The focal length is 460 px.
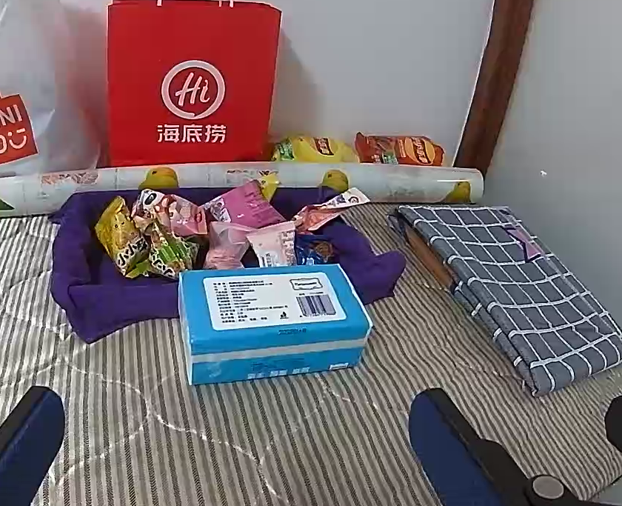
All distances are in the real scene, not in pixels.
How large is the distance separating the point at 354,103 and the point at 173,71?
1.166 feet

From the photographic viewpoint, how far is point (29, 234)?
49.4 centimetres

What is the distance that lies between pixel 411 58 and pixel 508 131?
24.6 cm

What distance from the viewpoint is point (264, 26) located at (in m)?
0.546

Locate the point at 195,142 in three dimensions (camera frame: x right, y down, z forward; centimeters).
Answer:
(-15.8, -15.6, 61.1)

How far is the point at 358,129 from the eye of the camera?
82.0 centimetres

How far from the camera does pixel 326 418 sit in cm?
36.0

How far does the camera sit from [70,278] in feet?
1.250

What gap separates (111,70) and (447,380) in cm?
53.3

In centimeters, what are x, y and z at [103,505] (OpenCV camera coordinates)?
(-13.6, 17.4, 25.3)

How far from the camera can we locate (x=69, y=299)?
36.6cm

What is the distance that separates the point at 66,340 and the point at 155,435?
13.7 centimetres

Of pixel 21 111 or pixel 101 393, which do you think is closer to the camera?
pixel 101 393

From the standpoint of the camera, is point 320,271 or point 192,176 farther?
point 192,176

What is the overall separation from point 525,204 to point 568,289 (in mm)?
289

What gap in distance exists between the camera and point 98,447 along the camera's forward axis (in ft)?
0.947

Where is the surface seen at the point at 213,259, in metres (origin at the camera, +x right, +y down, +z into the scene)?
(-0.104, 0.007, 0.482)

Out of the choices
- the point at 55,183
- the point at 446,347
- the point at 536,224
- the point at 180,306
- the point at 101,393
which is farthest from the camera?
the point at 536,224

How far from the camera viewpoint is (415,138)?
0.823 m

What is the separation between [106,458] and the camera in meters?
0.284

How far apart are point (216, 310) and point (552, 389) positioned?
1.135 feet

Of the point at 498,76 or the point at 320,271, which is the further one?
the point at 498,76

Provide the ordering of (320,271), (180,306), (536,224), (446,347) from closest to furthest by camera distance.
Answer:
(180,306), (320,271), (446,347), (536,224)
